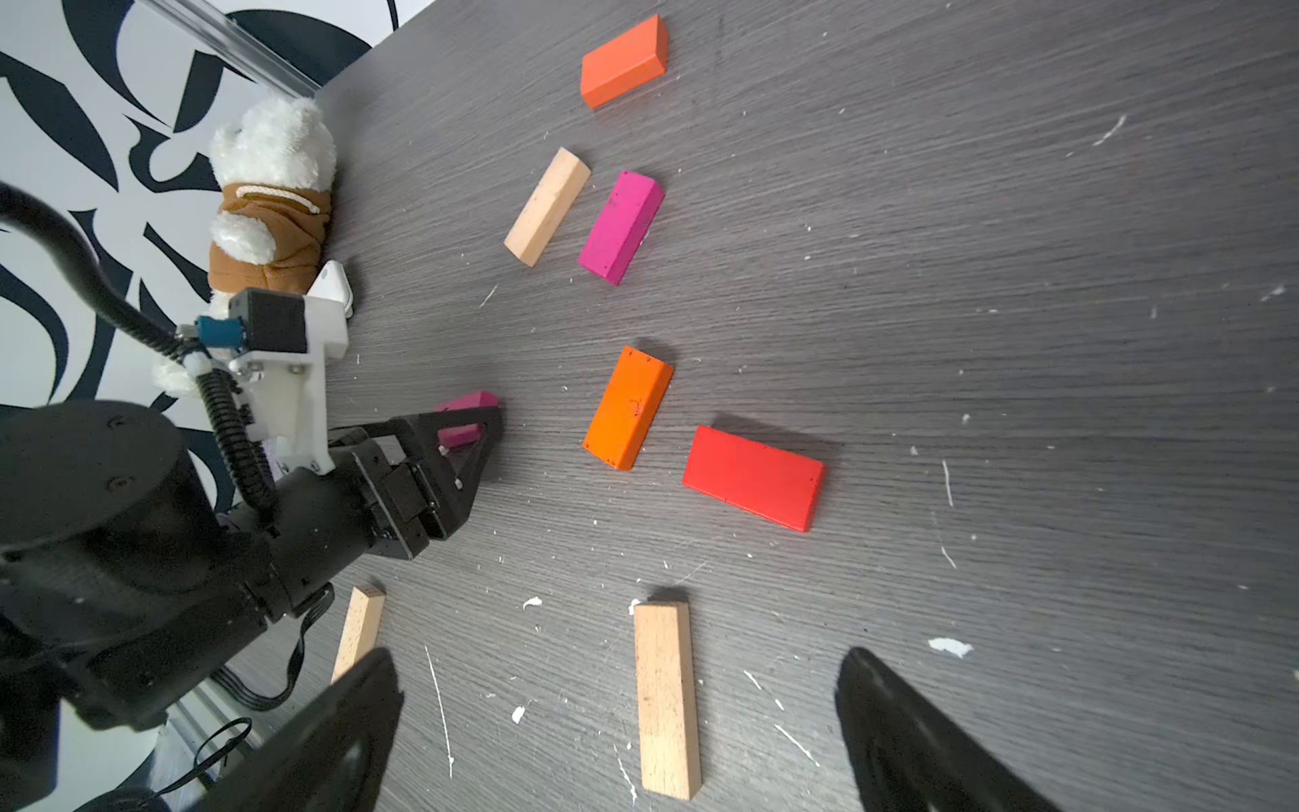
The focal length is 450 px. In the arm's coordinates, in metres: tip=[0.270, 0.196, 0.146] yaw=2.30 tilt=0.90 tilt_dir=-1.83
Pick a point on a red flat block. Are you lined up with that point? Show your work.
Red flat block: pixel (752, 477)
Going straight down, the gripper lands at: (800, 599)
Gap right in the picture ≈ -0.013 m
Gap up in the picture ≈ 0.049 m
Picture right, in the arm's axes = (cos(yaw), sin(yaw)) = (cos(2.30), sin(2.30)) = (-0.666, 0.746)
Picture up, in the arm's axes = (-sin(yaw), cos(yaw)) = (-0.746, -0.666)
Move = gap right × picture right + gap up × picture up = -0.013 × (-0.666, 0.746) + 0.049 × (-0.746, -0.666) = (-0.028, -0.042) m
New position = tip + move = (0.270, 0.196) + (-0.028, -0.042) = (0.242, 0.154) m
Distance to move = √((-0.028)² + (-0.042)²) = 0.050 m
Lined up (within 0.02 m)? 0.050 ≥ 0.02, so no
